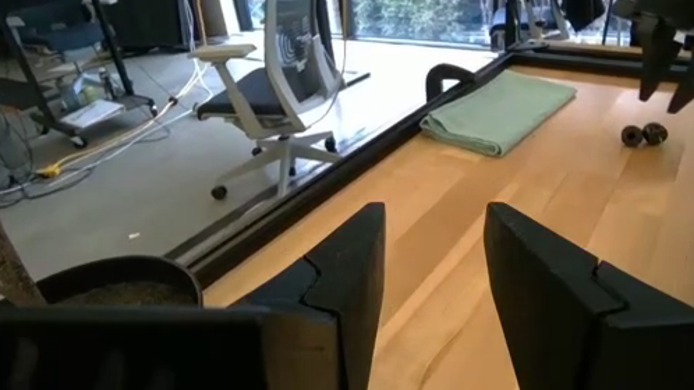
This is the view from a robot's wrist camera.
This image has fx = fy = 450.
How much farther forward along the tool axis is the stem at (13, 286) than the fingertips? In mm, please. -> around 54 millimetres
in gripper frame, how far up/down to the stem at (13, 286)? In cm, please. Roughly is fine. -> 6 centimetres down
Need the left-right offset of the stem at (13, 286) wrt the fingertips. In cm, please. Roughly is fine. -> 17 centimetres to the left
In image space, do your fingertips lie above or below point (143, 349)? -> above
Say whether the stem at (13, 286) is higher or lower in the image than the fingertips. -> lower
